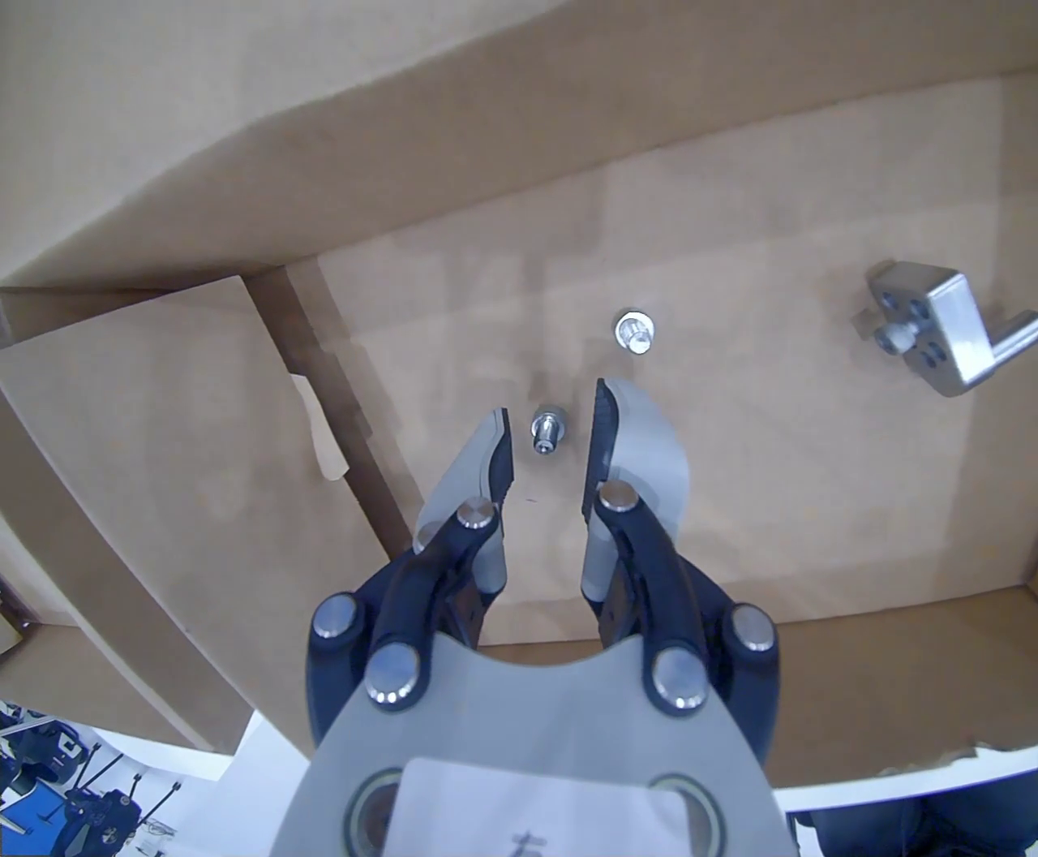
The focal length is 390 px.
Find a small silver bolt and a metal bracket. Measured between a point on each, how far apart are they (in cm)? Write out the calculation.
Small silver bolt: pixel (545, 429), depth ≈ 13.8 cm
Metal bracket: pixel (931, 331), depth ≈ 10.0 cm
Offset in the image plane ≈ 10.7 cm
Depth offset = 13.8 − 10.0 = 3.8 cm
Total distance = √(offset in the image plane² + depth offset²) = √(10.7² + 3.8²) = 11.4 cm
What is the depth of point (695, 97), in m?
0.082
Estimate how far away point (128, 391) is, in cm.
9.4
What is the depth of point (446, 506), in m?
0.093
